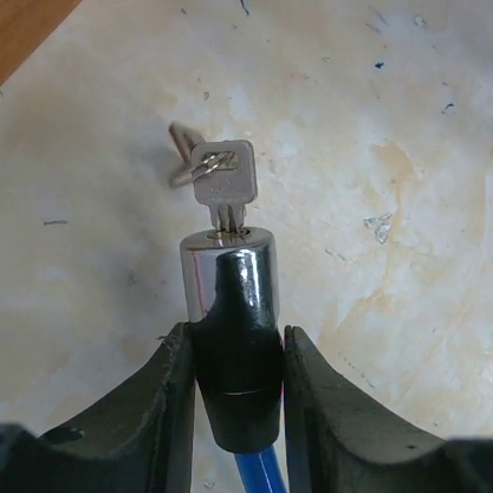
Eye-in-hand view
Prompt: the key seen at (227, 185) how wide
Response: 1.6 cm.

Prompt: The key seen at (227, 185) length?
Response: 2.3 cm.

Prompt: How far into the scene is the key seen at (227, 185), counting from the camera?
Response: 13.3 cm.

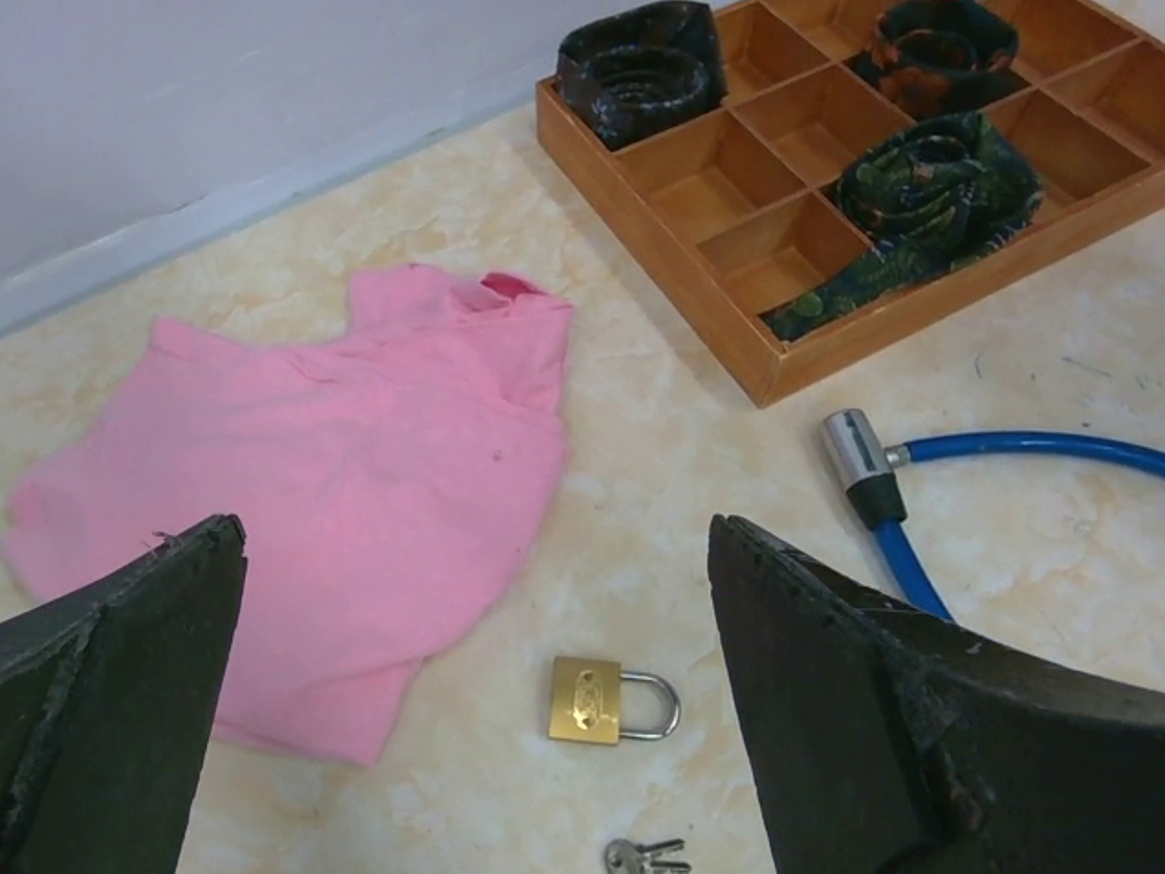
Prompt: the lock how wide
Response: 3.4 cm.

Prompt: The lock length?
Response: 6.0 cm.

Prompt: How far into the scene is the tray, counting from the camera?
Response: 44.5 cm.

